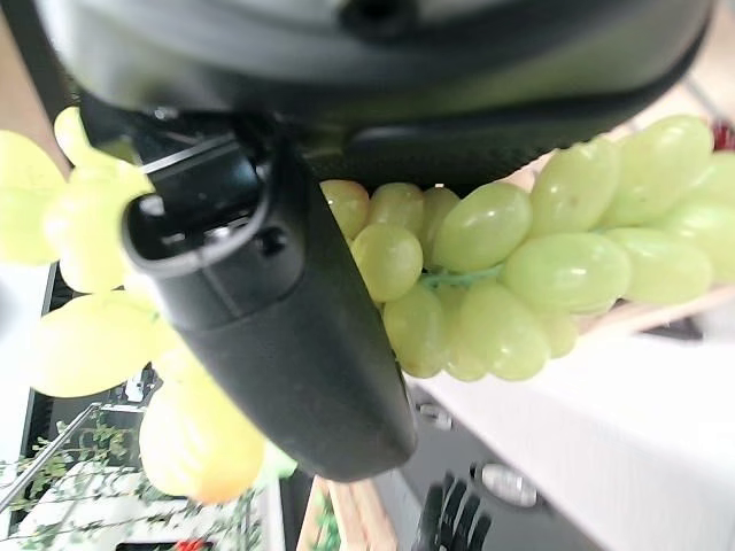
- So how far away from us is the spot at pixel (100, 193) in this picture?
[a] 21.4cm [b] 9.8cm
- [b]
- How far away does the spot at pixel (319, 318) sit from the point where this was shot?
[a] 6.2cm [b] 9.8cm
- [a]
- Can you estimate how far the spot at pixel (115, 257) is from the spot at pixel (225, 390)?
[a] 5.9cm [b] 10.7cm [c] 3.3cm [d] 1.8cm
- [a]
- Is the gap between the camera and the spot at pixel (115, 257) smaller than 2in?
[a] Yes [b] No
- [b]
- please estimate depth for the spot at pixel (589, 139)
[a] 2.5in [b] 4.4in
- [a]
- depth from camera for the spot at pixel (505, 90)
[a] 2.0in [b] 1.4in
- [a]
